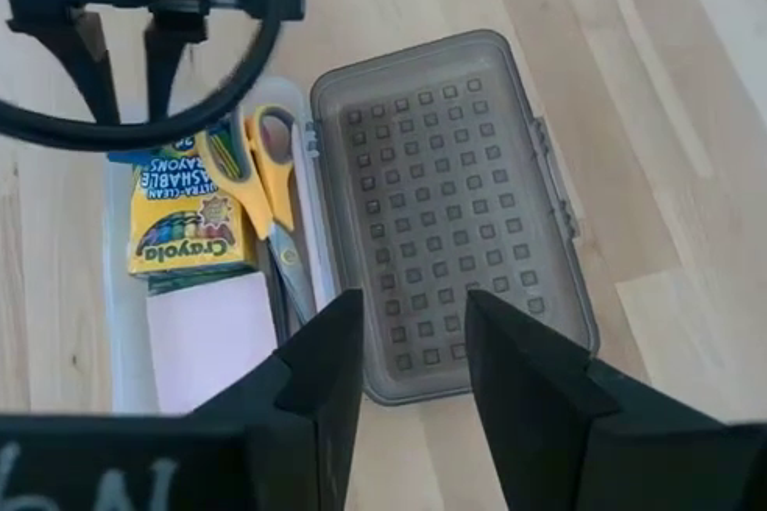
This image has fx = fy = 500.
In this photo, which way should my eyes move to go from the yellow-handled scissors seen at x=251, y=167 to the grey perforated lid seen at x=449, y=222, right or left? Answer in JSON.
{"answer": "right"}
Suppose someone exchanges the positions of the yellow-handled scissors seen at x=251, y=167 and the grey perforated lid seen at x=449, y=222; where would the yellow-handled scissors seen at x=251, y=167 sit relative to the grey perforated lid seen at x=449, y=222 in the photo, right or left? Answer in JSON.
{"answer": "right"}
